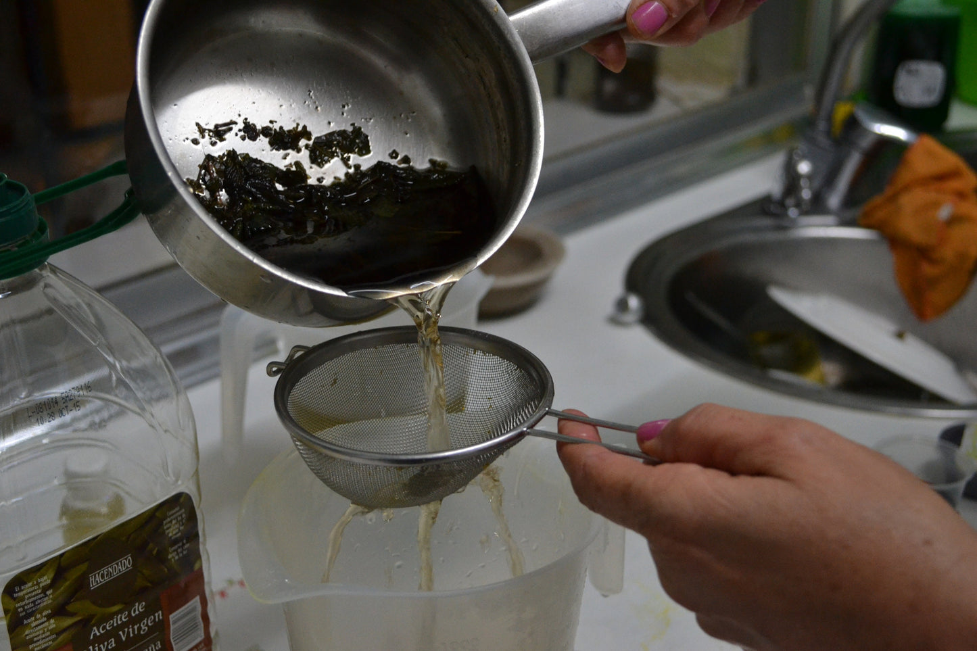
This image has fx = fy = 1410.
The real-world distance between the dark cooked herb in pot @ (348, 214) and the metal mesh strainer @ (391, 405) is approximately 0.12m.
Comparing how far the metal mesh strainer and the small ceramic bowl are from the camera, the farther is the small ceramic bowl.
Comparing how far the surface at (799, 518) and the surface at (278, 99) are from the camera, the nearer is the surface at (799, 518).
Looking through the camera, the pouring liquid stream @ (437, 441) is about 0.63m away.
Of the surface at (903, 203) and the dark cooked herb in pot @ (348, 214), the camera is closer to the dark cooked herb in pot @ (348, 214).
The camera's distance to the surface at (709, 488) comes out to 0.51m.
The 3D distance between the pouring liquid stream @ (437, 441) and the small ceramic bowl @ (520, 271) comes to 0.28m.
